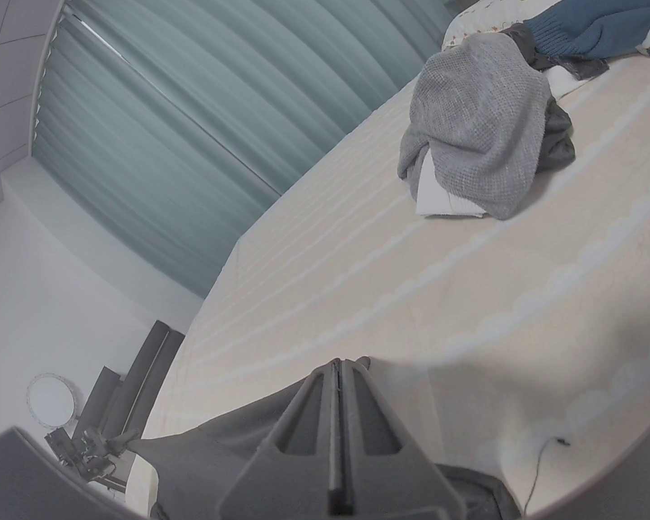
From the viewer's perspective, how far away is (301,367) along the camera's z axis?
27.1cm

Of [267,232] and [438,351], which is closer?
[438,351]

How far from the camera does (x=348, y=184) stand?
54.2cm

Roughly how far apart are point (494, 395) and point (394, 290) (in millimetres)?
137

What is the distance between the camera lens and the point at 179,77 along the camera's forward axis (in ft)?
3.27

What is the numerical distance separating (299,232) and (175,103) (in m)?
1.32

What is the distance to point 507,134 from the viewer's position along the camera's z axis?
0.437 ft

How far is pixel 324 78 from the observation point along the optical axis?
100.3 cm

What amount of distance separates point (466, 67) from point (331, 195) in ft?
1.42

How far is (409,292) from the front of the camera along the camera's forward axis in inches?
8.57

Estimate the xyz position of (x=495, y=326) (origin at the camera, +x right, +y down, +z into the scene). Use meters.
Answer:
(0.119, 0.048, 0.138)

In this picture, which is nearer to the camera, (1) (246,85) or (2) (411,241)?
(2) (411,241)

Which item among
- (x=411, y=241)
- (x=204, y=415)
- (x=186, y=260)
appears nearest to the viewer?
(x=411, y=241)

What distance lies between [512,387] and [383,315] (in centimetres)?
13.2

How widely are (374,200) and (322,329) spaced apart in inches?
9.05

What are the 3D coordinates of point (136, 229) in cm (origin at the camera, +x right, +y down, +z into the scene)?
(-171.6, -25.2, 176.7)

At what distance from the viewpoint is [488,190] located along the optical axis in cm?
15.6

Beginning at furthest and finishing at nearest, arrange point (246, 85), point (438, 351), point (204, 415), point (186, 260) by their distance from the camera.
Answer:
point (186, 260)
point (246, 85)
point (204, 415)
point (438, 351)

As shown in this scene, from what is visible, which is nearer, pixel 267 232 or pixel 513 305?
pixel 513 305

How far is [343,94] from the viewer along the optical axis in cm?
105.5

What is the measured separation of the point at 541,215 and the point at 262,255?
0.71 m

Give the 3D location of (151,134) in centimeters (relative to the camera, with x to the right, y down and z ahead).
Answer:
(-118.1, -82.4, 122.2)

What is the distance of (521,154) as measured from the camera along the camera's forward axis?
136 mm
